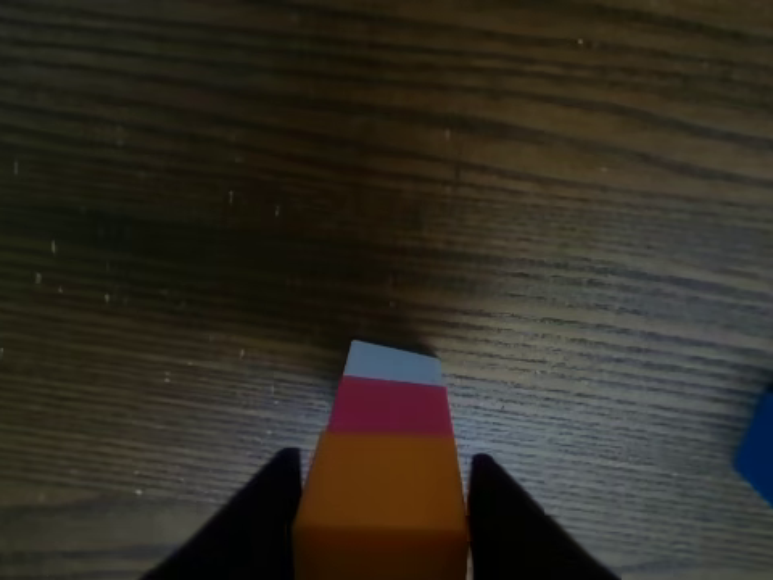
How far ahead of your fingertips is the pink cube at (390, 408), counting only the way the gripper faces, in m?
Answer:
about 0.016m
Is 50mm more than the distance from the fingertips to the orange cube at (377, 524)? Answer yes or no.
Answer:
yes
